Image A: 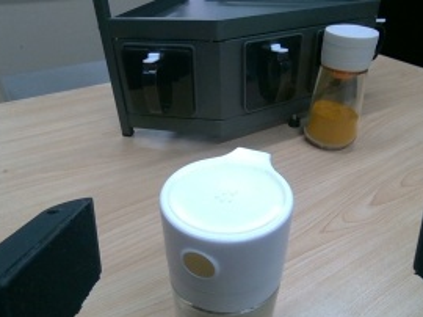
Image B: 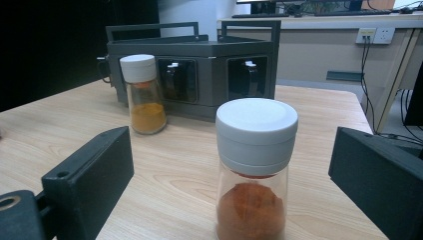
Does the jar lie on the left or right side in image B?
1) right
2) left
2) left
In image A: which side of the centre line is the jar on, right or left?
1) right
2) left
1) right
